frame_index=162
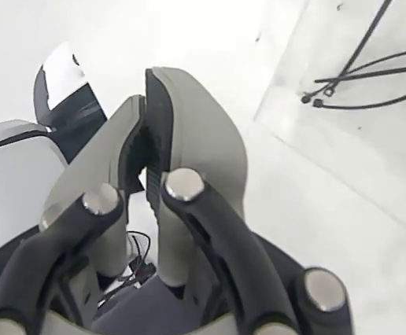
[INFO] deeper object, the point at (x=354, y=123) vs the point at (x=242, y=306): the point at (x=354, y=123)
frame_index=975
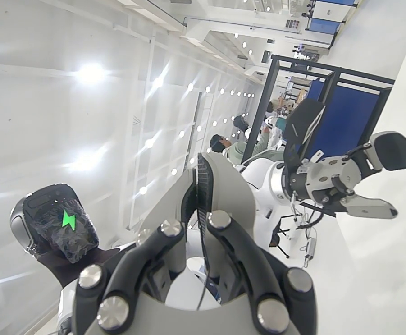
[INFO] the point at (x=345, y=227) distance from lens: 64.0cm
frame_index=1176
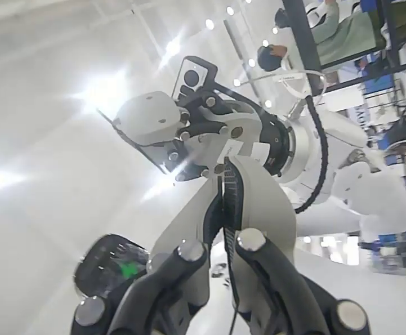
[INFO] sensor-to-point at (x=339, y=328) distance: 6.9cm
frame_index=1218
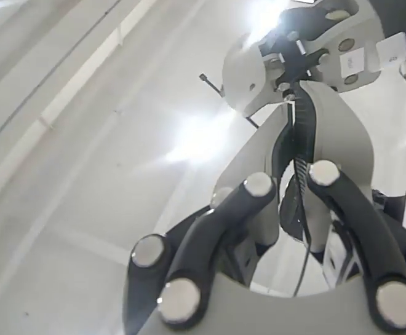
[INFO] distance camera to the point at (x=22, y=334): 645.0cm
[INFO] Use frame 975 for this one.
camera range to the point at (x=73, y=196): 61.7cm
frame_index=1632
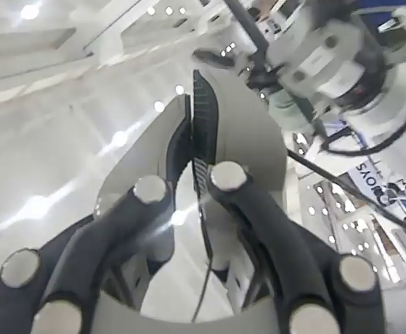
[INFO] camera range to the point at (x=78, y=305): 7.3cm
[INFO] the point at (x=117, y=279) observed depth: 8.8cm
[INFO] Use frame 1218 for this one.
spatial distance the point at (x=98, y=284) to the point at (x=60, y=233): 117.7cm
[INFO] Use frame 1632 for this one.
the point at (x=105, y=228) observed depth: 8.7cm
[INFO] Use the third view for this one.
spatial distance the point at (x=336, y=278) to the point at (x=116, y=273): 44.6cm
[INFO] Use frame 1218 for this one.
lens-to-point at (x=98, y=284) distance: 650.8cm
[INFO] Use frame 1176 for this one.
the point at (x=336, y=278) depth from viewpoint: 44.8cm
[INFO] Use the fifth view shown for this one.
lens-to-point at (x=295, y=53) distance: 28.2cm
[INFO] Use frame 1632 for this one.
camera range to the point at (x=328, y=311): 7.3cm
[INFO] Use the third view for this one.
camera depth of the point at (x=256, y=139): 25.2cm
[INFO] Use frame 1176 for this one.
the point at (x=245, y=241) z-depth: 9.2cm
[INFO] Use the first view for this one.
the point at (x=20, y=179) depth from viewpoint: 50.2cm
